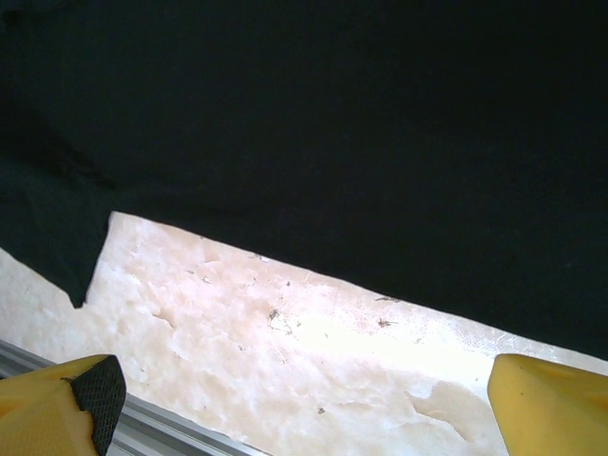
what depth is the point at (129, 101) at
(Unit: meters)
0.274
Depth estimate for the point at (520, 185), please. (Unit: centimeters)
15.9
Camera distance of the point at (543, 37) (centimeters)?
14.8
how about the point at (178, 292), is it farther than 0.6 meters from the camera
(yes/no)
No
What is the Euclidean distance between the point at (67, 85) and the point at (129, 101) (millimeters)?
81
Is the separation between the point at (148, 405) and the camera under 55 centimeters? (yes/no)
Yes
